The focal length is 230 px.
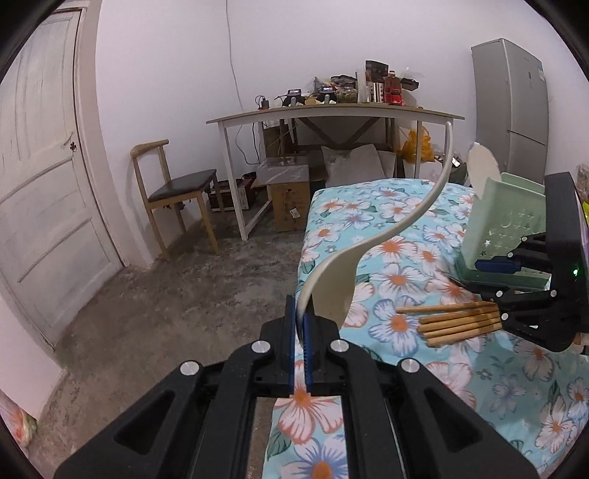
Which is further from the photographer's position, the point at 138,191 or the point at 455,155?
the point at 455,155

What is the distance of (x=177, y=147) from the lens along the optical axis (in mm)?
1326

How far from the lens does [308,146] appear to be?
73.19 inches

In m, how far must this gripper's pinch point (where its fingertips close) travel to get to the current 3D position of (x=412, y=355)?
0.125

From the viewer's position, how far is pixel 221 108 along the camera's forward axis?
175.3 centimetres

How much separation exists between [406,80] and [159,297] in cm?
235.9

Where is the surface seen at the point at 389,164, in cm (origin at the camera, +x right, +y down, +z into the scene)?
(64.9, -57.2, 139.1)

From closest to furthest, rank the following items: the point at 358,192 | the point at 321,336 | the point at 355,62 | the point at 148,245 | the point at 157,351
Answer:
the point at 321,336
the point at 358,192
the point at 157,351
the point at 148,245
the point at 355,62

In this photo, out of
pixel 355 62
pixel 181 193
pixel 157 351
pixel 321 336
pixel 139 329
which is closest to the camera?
pixel 321 336

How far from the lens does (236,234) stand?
1420mm

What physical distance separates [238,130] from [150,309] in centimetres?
157.8

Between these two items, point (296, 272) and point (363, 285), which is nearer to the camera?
point (363, 285)

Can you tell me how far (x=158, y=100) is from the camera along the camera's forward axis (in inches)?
41.09

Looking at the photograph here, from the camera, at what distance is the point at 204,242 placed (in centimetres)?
137.4

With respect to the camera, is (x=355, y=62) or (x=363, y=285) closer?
(x=363, y=285)

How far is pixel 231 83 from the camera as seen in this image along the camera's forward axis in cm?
182.4

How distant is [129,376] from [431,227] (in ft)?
3.397

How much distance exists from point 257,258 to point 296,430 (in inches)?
42.33

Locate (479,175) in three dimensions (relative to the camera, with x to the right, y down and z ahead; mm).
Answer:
(212, -84, 186)

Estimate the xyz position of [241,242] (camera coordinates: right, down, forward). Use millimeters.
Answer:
(-320, -35, 1337)

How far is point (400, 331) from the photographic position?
18.7 cm

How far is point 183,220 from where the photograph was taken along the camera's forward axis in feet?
4.933

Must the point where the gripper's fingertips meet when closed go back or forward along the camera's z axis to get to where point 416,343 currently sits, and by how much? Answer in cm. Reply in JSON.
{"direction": "forward", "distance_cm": 4.3}

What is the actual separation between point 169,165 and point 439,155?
2.210 m

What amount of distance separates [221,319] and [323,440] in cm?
80.6

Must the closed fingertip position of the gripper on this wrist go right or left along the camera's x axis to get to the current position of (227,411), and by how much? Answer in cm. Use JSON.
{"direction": "left", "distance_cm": 1.8}

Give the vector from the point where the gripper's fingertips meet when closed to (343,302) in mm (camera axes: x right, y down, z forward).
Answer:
(30, -1, 6)
